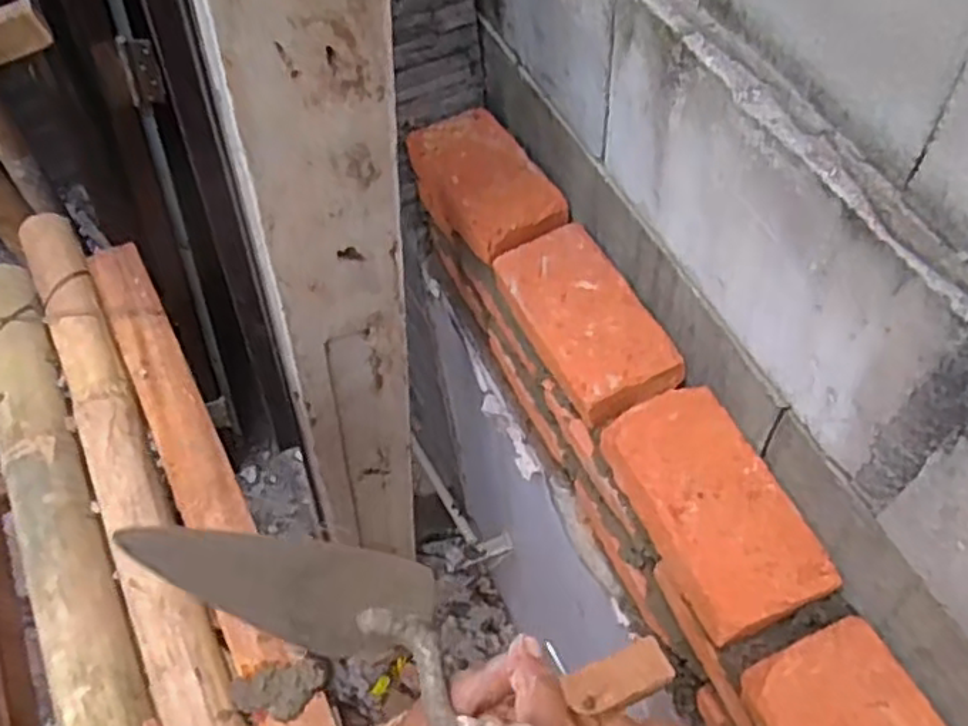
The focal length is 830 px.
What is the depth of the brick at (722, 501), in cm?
69.4
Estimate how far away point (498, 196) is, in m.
0.91
